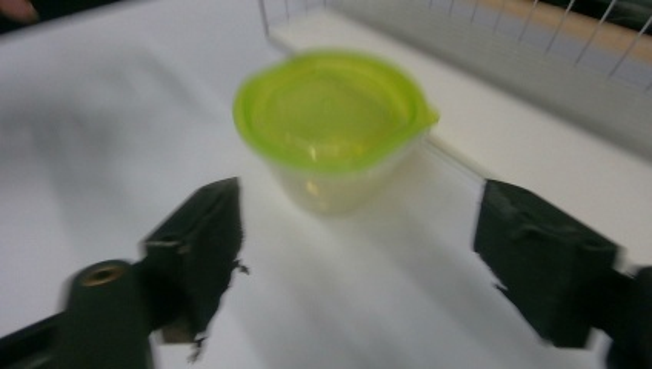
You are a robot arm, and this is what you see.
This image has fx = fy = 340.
Input: What's the spatial distance between pixel (577, 323) and pixel (503, 228), in mm?
Output: 22 millimeters.
Input: Please tell me the depth of pixel (149, 49) as seen from the camera. (Unit: mm)
Output: 354 millimeters.
Input: Is pixel (263, 245) out past 400 millimeters from the camera? (Y/N)
Output: N.
Input: distance from pixel (394, 248) to pixel (66, 119), in mm?
Output: 292 millimeters.
Input: Give me the depth of pixel (577, 323). (Unit: mm)
Output: 66 millimeters.
